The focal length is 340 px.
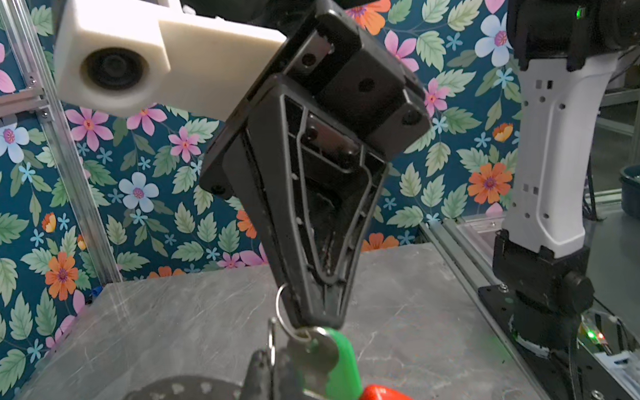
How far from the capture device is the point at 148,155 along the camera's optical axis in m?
0.685

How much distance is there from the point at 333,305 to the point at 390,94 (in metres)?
0.088

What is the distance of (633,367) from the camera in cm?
46.7

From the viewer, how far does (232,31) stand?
0.131m

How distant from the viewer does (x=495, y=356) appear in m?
0.498

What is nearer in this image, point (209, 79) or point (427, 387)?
point (209, 79)

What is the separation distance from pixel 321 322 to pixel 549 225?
1.204ft

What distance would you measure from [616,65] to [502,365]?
345mm

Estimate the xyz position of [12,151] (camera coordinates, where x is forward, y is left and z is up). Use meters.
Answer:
(0.539, 0.551, 0.080)

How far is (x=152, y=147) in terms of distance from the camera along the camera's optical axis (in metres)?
0.679

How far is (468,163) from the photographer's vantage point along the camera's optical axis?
0.756 metres

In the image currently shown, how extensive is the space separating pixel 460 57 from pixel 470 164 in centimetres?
20.6

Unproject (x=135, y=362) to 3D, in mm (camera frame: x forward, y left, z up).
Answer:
(529, 296, -242)

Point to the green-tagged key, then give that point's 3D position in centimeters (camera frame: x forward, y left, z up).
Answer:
(337, 368), at (11.4, -0.5, -4.9)

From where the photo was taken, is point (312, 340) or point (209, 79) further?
point (209, 79)

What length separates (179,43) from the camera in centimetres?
12.2

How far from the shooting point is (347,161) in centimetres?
15.6

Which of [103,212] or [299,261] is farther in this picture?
[103,212]
